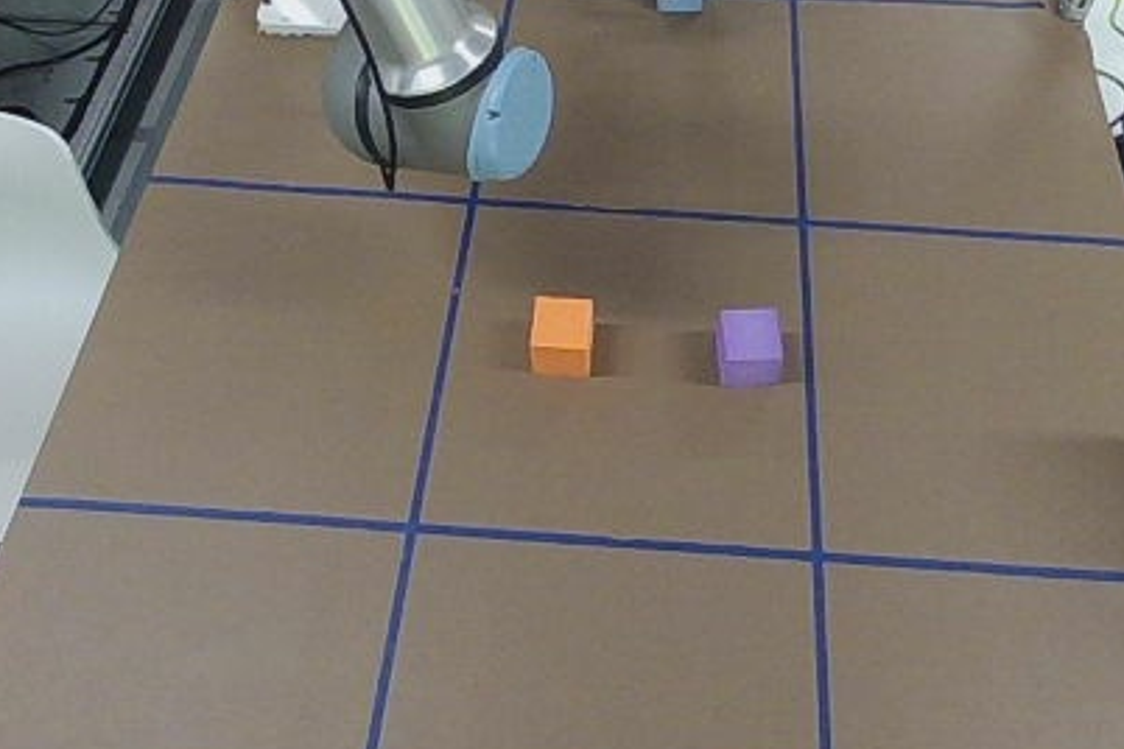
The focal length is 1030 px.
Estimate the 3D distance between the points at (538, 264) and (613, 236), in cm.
9.7
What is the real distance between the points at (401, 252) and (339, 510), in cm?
30.9
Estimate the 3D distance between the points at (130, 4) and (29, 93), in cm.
31.3
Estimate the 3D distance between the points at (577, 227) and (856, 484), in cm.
43.1
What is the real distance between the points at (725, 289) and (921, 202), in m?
0.28
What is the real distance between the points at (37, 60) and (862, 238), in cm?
201.0
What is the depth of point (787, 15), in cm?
144.3
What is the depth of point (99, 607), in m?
0.98
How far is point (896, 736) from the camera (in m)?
0.91
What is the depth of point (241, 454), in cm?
106.2
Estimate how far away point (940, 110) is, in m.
1.34
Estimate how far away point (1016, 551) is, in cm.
100.7
